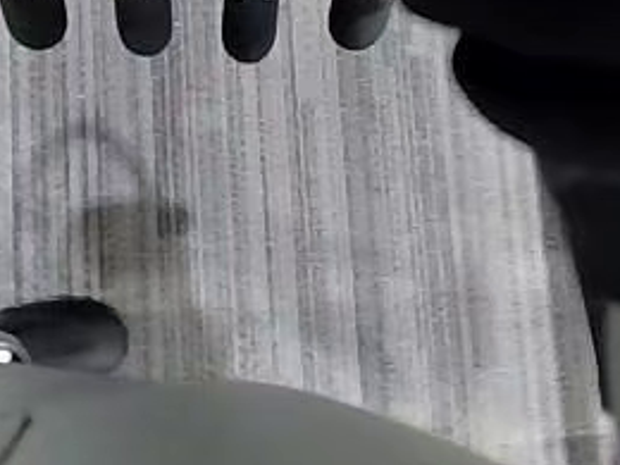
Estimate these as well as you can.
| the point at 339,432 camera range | 12.1 centimetres |
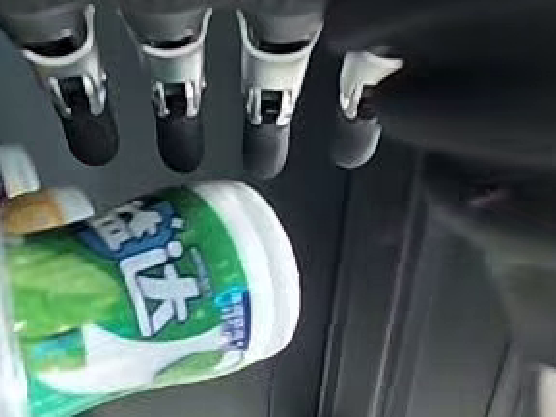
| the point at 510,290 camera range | 7.2 centimetres |
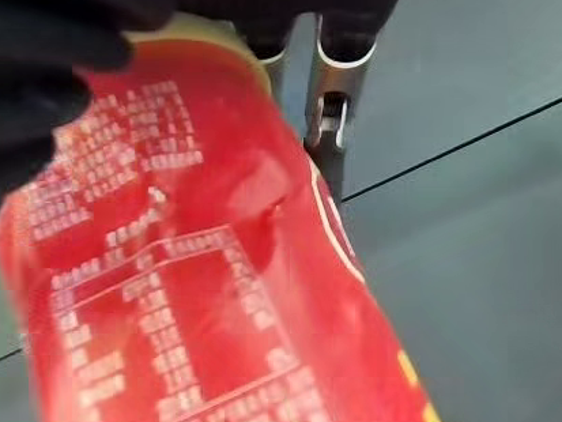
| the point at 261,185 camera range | 8.5 centimetres |
